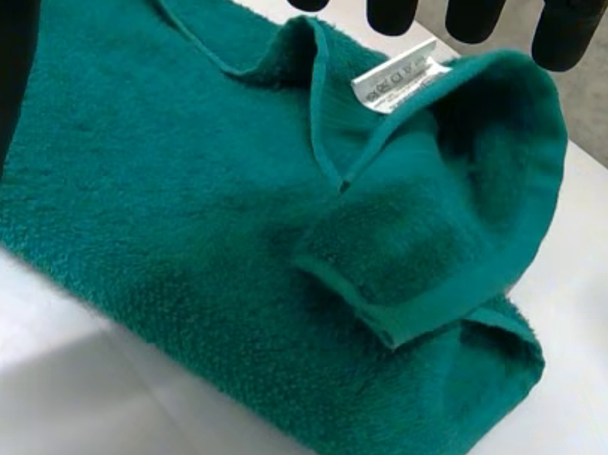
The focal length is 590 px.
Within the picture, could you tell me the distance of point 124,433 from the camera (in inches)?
6.77

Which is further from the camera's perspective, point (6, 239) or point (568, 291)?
point (568, 291)

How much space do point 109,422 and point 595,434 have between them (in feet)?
0.660

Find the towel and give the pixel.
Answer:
(185,220)

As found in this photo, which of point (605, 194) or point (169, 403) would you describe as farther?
point (605, 194)

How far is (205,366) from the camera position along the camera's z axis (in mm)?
189

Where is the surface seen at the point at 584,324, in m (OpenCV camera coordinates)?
(0.149, 0.052, 0.314)

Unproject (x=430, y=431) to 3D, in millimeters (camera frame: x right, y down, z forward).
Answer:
(43, 69, 199)

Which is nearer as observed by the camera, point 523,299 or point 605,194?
point 523,299

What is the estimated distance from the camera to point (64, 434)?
0.165 meters

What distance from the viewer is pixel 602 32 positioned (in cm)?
56.0

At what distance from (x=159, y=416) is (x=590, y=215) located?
1.255ft

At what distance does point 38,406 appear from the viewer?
167 mm

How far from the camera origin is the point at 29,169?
214mm

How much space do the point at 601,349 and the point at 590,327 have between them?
0.049ft

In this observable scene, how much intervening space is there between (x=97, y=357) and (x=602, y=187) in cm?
47.8

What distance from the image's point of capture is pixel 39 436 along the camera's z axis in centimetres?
16.2

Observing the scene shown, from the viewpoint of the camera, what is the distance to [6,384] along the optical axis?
0.167 m
